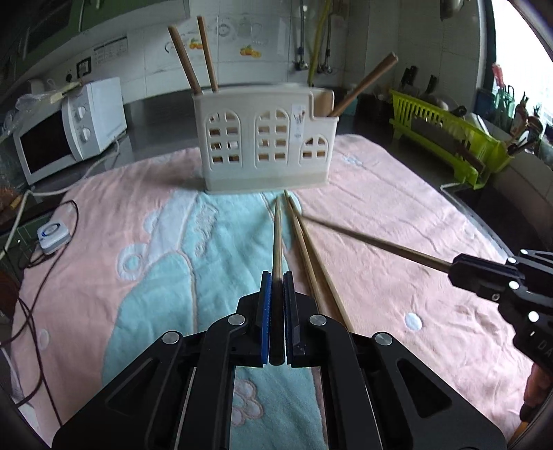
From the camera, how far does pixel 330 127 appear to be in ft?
0.882

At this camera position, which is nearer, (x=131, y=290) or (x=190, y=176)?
(x=131, y=290)

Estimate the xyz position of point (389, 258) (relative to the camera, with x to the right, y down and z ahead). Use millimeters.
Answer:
(126, 39, 219)

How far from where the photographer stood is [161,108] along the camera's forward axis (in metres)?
0.734

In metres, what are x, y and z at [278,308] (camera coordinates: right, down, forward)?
(0.000, 0.043, 0.103)

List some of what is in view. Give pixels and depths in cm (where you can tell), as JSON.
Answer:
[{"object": "cream utensil holder", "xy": [266, 138], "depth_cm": 25.8}, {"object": "wooden chopstick", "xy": [277, 235]}, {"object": "white microwave", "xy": [69, 128]}, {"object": "green dish rack", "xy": [464, 170]}]

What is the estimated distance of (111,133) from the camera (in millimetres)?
528

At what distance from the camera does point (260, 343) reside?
0.071 metres

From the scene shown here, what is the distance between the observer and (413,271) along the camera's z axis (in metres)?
0.204

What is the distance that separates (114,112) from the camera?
535mm

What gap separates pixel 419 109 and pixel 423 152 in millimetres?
150

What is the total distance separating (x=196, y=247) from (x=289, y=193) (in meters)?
0.150

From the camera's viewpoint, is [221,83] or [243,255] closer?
[243,255]

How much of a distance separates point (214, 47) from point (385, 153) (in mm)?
816

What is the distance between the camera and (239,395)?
0.380ft

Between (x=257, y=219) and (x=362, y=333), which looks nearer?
(x=362, y=333)

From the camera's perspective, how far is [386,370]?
4.8 cm

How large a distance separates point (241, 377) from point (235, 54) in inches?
41.31
